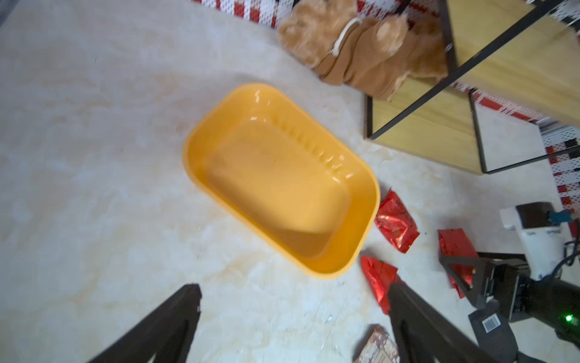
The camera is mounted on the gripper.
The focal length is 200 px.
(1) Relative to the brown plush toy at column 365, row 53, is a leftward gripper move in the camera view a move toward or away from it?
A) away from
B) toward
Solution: A
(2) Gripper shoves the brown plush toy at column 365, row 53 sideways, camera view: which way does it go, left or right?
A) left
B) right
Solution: B
